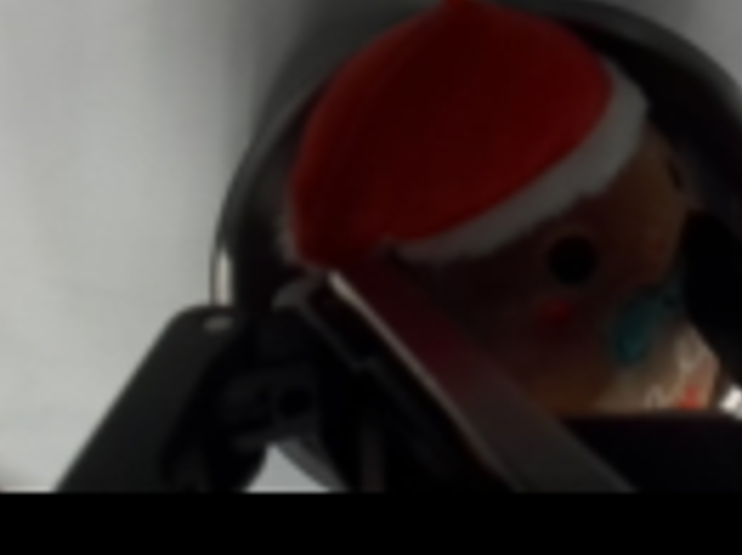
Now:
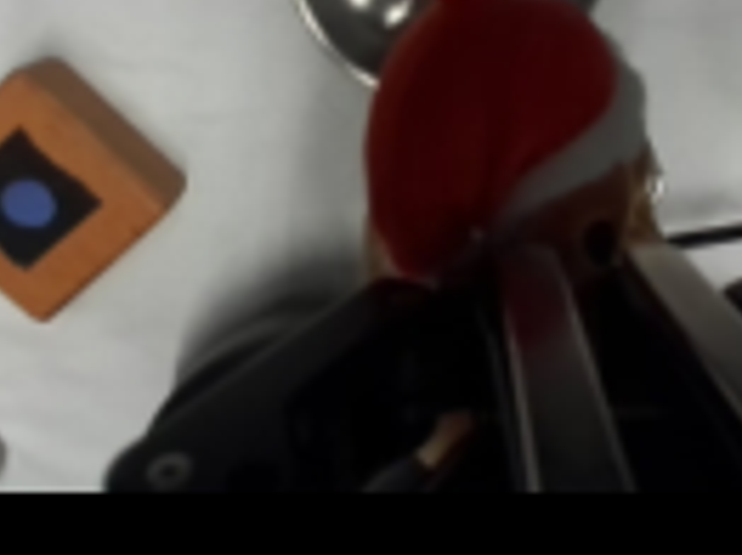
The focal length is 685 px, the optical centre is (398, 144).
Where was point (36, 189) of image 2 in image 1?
out of view
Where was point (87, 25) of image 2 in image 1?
out of view
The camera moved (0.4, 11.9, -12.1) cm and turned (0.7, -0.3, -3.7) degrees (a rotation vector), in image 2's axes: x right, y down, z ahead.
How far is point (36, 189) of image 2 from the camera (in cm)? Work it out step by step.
In image 1: out of view, so can't triangulate
Depth ≈ 30.6 cm
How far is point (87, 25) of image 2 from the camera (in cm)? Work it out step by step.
In image 1: out of view, so can't triangulate
Depth ≈ 32.4 cm
